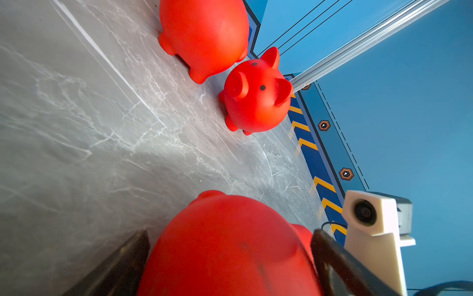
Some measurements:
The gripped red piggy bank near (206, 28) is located 19.5 cm from the end effector's fingertips.
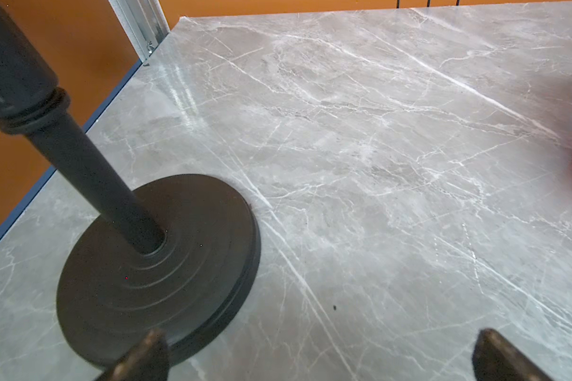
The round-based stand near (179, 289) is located 10.4 cm from the end effector's fingertips.
